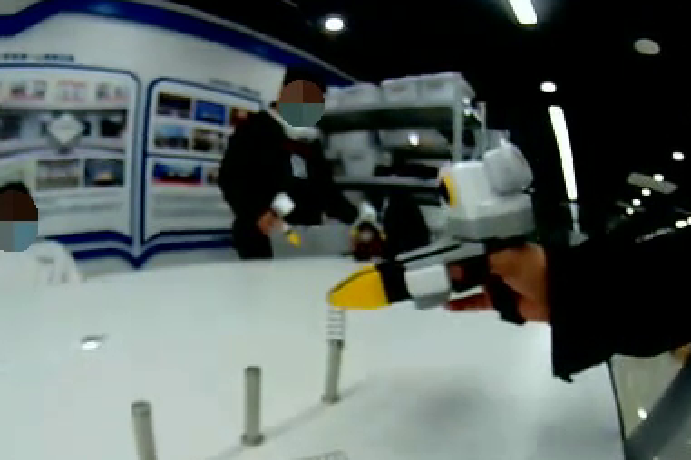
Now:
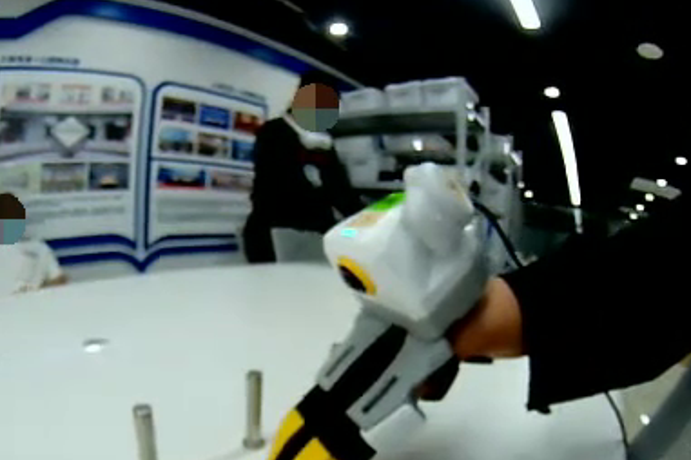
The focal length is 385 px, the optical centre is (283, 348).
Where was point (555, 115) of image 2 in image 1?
[552, 110]
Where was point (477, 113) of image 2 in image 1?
[474, 108]
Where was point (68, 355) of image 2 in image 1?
[65, 353]
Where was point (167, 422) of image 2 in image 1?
[166, 420]
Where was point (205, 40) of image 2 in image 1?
[201, 36]
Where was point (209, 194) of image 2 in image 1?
[204, 190]
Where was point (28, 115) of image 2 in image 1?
[23, 112]
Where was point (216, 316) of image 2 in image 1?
[213, 311]
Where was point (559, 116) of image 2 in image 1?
[555, 111]
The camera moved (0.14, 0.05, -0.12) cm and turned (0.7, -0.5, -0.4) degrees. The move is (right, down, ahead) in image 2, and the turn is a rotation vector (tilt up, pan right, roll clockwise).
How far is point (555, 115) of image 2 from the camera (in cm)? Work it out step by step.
Match in image 1: (552, 110)
Lens distortion: too large to triangulate
Estimated depth: about 292.8 cm
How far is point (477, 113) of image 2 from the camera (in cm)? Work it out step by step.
Match in image 1: (474, 108)
Lens distortion: too large to triangulate
Estimated depth: about 203.7 cm
